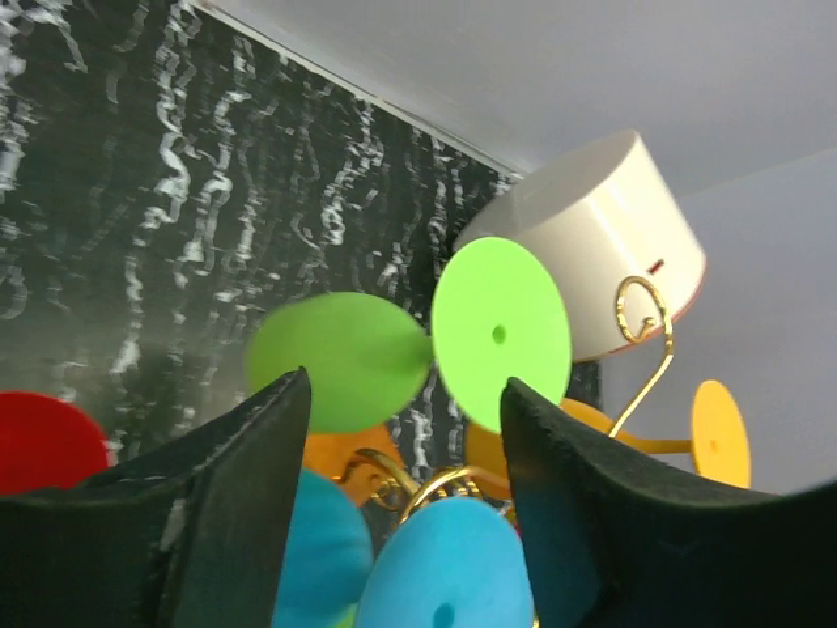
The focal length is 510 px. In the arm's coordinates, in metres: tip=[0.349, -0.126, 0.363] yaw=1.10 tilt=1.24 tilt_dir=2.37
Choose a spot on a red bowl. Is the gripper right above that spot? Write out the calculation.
Red bowl: at (66, 445)
Where the gripper would land: (133, 424)
Error right in the picture ≈ -0.057 m
Error up in the picture ≈ -0.018 m
Picture right, in the arm's axes = (cos(yaw), sin(yaw)) = (cos(1.10), sin(1.10)) = (0.454, 0.891)
Picture up, in the arm's axes = (-sin(yaw), cos(yaw)) = (-0.891, 0.454)
Move = error right · picture right + error up · picture up = -0.057 · (0.454, 0.891) + (-0.018) · (-0.891, 0.454) = (-0.010, -0.059) m
Target = tip + move = (0.349, -0.126) + (-0.010, -0.059) = (0.339, -0.185) m
Distance to move = √((-0.010)² + (-0.059)²) = 0.060 m
Lined up (within 0.02 m)? 0.060 ≥ 0.02, so no
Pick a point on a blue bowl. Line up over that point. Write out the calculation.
Blue bowl: at (451, 568)
Where the gripper would land: (133, 424)
Error right in the picture ≈ 0.027 m
Error up in the picture ≈ -0.055 m
Picture right, in the arm's axes = (cos(yaw), sin(yaw)) = (cos(1.10), sin(1.10)) = (0.454, 0.891)
Picture up, in the arm's axes = (-sin(yaw), cos(yaw)) = (-0.891, 0.454)
Move = error right · picture right + error up · picture up = 0.027 · (0.454, 0.891) + (-0.055) · (-0.891, 0.454) = (0.061, -0.001) m
Target = tip + move = (0.349, -0.126) + (0.061, -0.001) = (0.410, -0.127) m
Distance to move = √(0.061² + (-0.001)²) = 0.061 m
Lined up already (within 0.02 m)? 0.061 ≥ 0.02, so no
